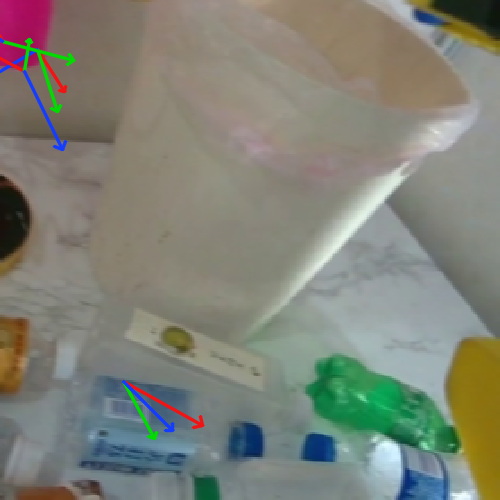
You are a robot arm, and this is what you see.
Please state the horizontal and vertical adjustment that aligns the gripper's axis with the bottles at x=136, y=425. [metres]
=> Left 0.032 m and down 0.258 m.
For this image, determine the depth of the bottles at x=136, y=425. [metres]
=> ~0.382 m.
